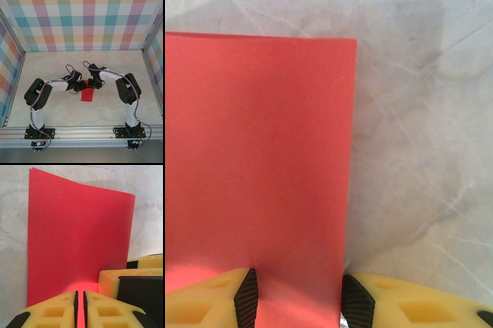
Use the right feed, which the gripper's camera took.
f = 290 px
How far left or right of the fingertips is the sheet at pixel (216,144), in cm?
2.4 cm left.
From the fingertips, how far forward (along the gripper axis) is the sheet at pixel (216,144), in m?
0.006 m.
